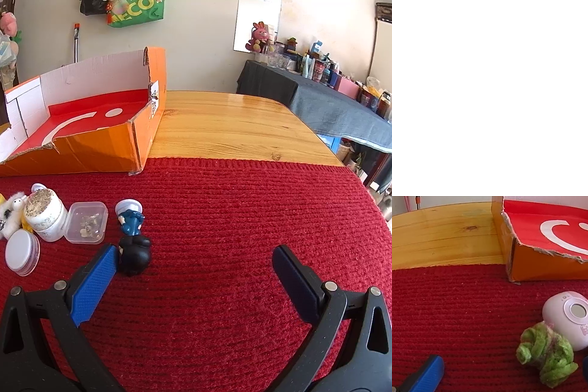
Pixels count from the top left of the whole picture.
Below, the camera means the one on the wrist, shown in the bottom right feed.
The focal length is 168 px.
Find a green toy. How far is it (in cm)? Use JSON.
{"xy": [546, 358], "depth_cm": 10.3}
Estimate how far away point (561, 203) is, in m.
0.295
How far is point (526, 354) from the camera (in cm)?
9.9
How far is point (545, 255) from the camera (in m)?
0.139
